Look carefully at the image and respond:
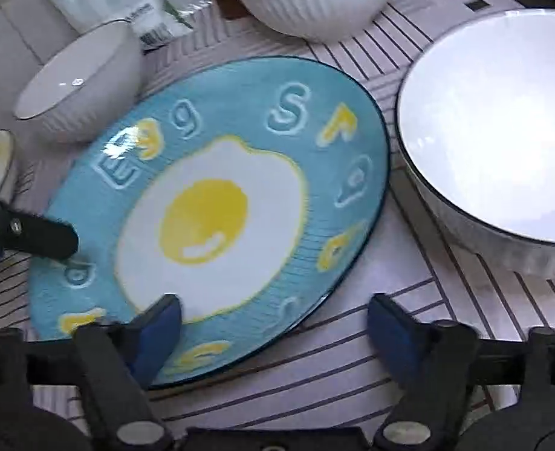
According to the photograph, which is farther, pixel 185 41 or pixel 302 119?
pixel 185 41

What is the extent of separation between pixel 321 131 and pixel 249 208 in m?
0.055

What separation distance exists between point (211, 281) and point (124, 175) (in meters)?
0.107

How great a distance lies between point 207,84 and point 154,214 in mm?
89

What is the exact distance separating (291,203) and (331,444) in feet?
0.556

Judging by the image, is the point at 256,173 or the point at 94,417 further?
the point at 256,173

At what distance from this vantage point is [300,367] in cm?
17.4

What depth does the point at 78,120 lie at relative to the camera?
30.2 centimetres

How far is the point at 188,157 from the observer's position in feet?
0.885

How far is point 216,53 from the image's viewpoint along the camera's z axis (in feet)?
1.176

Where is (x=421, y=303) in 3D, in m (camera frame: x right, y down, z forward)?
(0.058, 0.031, 0.171)

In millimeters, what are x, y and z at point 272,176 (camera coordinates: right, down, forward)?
(-3, -26, 237)

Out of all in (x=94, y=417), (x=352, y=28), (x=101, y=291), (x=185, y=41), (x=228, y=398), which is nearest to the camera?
(x=94, y=417)

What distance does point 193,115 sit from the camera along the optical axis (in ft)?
0.897

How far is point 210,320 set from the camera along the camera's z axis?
0.196 m

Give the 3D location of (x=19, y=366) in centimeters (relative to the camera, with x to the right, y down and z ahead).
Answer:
(-5.0, 2.8, 7.3)

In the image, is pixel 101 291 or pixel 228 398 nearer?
pixel 228 398

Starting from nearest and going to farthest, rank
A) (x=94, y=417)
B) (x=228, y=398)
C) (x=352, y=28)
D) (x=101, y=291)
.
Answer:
(x=94, y=417) → (x=228, y=398) → (x=101, y=291) → (x=352, y=28)

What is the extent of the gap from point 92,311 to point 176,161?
0.359ft

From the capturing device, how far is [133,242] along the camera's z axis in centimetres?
24.7

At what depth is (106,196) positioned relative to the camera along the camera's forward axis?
26.7 centimetres

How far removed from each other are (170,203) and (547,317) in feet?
0.670

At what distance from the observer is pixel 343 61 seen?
11.23 inches
